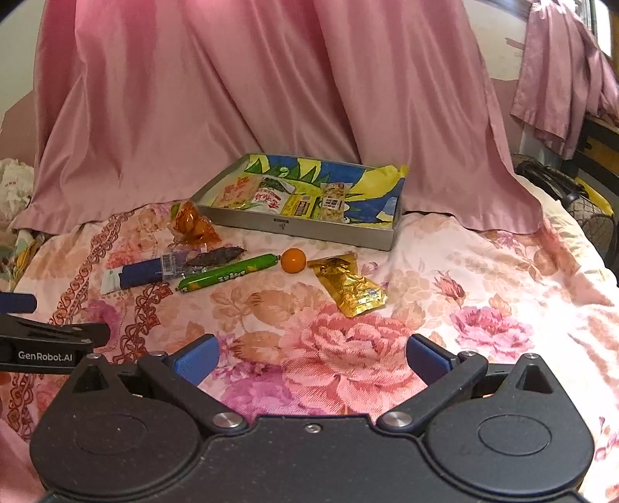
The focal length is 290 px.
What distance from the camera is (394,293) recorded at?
0.35 m

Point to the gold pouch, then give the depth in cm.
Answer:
(350, 284), 35.8 cm

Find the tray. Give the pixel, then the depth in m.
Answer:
(301, 228), 0.430 m

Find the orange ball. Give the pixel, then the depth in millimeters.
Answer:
(293, 260), 382 millimeters

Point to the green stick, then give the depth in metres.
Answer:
(228, 273), 0.372 metres

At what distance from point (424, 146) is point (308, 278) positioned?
0.39 m

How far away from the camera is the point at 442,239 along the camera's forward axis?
0.43 m

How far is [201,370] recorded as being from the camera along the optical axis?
104mm

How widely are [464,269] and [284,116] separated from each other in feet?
1.59

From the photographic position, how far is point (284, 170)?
62.5cm

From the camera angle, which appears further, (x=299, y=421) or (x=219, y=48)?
(x=219, y=48)

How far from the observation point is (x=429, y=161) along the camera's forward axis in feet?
1.79

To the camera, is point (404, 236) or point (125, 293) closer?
point (125, 293)

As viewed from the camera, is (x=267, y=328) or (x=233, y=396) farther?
(x=267, y=328)

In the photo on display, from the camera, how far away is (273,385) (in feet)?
0.86

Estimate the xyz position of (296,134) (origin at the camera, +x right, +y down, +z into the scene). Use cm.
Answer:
(-3.6, -30.2, 61.0)

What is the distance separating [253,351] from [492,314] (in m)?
0.30

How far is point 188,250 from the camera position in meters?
0.39

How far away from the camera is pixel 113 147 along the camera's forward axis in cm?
52.3

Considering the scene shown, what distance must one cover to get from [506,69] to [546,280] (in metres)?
0.61

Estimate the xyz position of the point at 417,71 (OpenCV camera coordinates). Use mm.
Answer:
(217, -403, 468)
